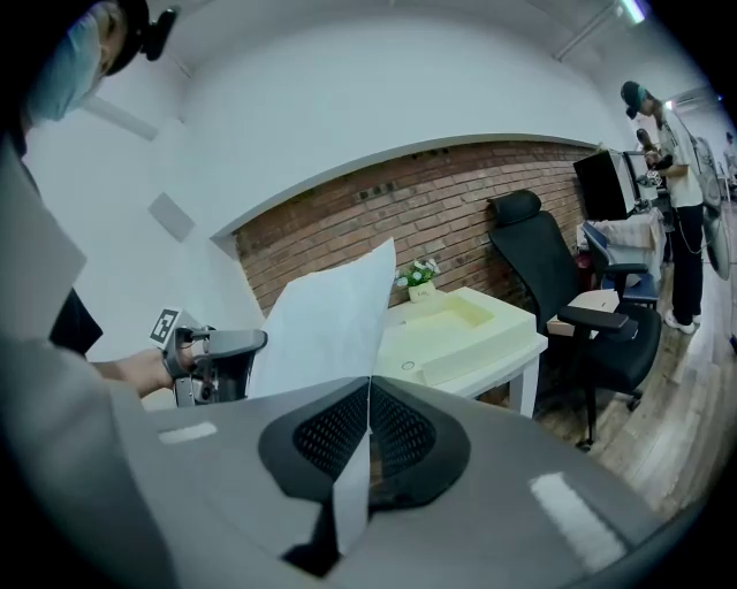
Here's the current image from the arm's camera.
- Say which is more distant from the camera: the surface at (420,159) or the surface at (386,135).
- the surface at (420,159)
- Which has the lower depth value, the surface at (232,212) or the surface at (522,312)?
- the surface at (522,312)
- The surface at (462,308) is how far from the camera? A rough figure will do. Say it as you would aloud.
- forty-nine centimetres
- How far back from the lens is the surface at (410,205)? A rough figure will do. Say it as you would aloud.
- seventy-nine centimetres
- what is distance of the surface at (428,373) to the camera
A rough figure will do. Say it as you would aloud.
- twenty-nine centimetres
- How far is the surface at (410,205) away from the surface at (386,135)? A rough figure will do. Say it as you would aloud.
- thirty-four centimetres
